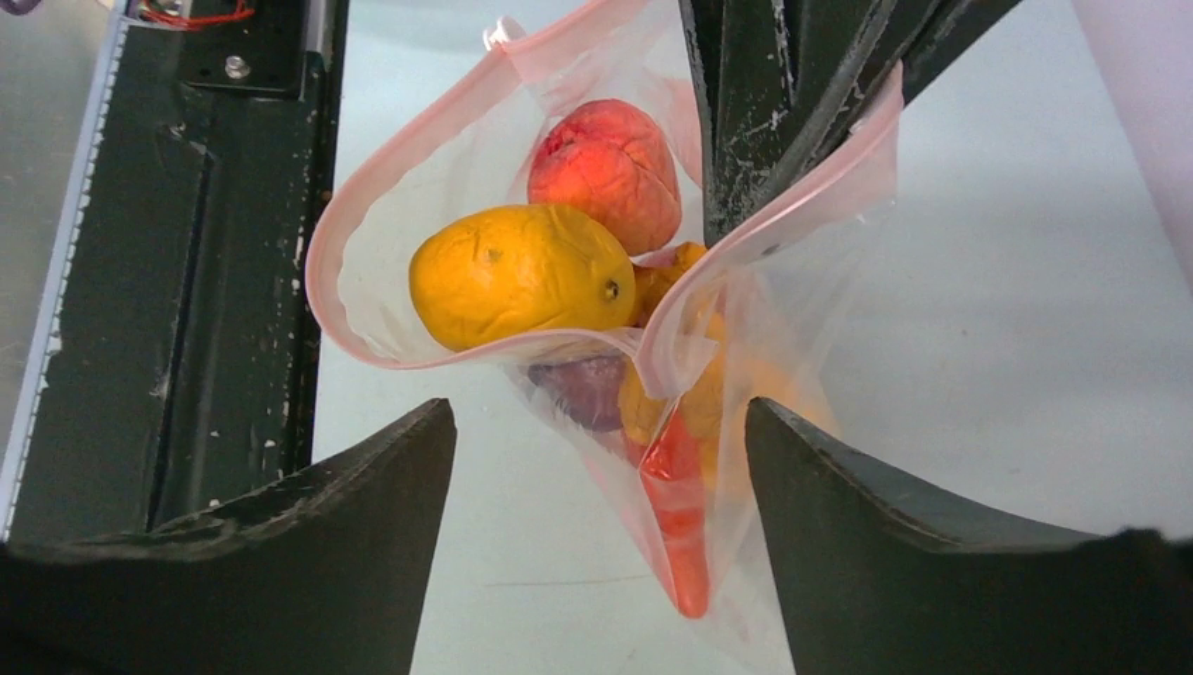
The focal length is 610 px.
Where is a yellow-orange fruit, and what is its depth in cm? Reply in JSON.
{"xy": [517, 274], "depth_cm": 17.5}
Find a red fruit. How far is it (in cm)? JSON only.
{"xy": [605, 169], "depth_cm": 20.2}
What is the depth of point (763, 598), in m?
0.359
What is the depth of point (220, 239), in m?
0.358
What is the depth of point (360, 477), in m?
0.093
